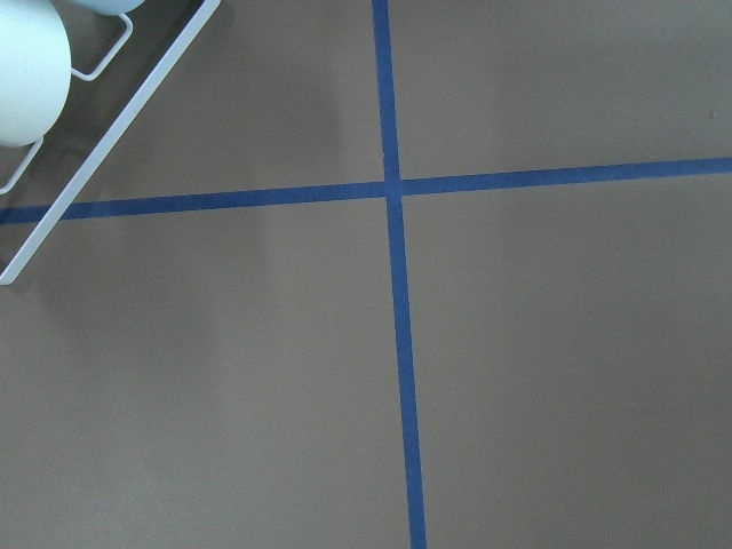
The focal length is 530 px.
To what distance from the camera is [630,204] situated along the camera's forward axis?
1.103ft

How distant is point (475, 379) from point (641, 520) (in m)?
0.141

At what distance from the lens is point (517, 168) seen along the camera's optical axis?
335 mm

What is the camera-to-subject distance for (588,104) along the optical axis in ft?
1.098

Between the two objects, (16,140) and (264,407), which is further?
(264,407)

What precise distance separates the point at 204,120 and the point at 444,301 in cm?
18.8

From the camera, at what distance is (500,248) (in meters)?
0.336

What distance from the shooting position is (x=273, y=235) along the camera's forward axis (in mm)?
334

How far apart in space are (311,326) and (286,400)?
5.0cm

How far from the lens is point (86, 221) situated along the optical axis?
0.332 metres

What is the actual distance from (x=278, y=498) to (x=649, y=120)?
1.098ft

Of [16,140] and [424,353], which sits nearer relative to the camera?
[16,140]

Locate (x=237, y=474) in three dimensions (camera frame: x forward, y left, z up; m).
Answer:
(0.337, 0.082, -0.124)

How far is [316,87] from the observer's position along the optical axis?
332mm

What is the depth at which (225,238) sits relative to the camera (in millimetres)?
334

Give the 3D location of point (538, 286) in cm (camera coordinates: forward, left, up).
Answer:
(33.7, -10.9, -0.6)

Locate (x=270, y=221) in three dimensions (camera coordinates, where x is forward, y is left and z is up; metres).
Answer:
(0.334, 0.060, 0.035)

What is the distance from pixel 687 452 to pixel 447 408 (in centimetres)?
15.7

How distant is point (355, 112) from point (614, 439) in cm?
26.5

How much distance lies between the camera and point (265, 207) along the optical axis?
1.095ft
